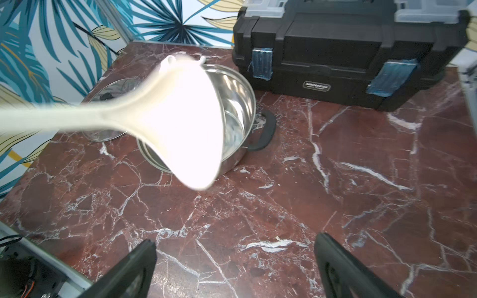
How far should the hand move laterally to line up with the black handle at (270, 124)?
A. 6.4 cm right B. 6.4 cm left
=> A. 6.4 cm right
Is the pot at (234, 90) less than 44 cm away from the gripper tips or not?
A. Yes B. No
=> A. Yes
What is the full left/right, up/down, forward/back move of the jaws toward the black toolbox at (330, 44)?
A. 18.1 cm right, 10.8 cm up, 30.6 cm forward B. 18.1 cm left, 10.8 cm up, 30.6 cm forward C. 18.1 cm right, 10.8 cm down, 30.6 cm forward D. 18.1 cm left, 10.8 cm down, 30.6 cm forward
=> A. 18.1 cm right, 10.8 cm up, 30.6 cm forward
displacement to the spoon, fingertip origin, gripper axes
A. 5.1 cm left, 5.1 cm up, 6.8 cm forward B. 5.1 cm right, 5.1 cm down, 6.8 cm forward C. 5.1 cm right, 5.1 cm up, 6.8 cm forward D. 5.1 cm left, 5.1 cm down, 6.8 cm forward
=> A. 5.1 cm left, 5.1 cm up, 6.8 cm forward
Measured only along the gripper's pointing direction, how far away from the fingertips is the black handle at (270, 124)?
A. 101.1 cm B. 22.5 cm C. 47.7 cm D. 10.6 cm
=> B. 22.5 cm
